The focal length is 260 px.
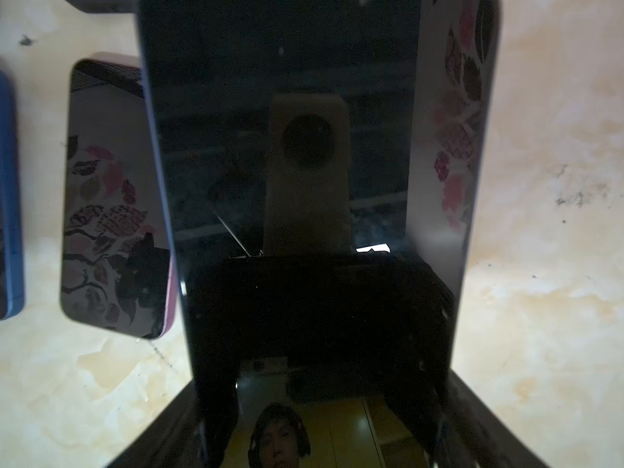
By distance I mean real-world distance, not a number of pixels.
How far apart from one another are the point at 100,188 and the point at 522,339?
258 millimetres

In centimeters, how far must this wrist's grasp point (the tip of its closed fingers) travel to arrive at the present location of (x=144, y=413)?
15.7

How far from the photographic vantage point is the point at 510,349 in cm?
14.9

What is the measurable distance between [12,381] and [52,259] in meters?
0.09

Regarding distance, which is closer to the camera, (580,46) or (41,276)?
(580,46)

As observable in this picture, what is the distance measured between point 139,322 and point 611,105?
0.938 ft

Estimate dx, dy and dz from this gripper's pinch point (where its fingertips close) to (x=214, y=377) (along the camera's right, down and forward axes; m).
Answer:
(-0.029, -0.011, -0.024)

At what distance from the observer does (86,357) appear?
18.4 cm

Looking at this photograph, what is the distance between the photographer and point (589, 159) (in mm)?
130

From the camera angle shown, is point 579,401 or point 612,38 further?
point 579,401

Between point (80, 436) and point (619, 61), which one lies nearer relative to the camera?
point (619, 61)

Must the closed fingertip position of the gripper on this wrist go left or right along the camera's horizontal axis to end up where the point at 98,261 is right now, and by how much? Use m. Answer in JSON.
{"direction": "left", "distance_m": 0.132}

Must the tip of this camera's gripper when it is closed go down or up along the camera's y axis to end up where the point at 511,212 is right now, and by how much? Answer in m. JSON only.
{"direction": "up", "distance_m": 0.057}

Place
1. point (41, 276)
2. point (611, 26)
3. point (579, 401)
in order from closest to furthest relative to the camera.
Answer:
point (611, 26)
point (579, 401)
point (41, 276)

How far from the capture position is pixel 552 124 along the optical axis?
0.427ft

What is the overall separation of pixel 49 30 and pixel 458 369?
306 millimetres

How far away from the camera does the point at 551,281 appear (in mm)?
141

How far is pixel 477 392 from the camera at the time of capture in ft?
0.51

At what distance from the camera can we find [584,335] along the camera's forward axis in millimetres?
142

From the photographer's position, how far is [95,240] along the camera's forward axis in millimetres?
164

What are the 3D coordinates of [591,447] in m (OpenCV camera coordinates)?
(0.163, 0.115, 0.150)

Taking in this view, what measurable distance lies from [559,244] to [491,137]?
0.219 feet

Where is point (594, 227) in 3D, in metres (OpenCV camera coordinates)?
(0.153, -0.003, 0.134)

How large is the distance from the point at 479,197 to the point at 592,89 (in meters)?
0.07

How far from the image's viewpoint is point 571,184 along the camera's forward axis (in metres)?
0.13

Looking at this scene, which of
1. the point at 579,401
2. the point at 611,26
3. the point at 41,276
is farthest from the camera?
the point at 41,276

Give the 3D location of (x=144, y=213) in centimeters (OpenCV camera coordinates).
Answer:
(-9.7, -1.2, 15.7)
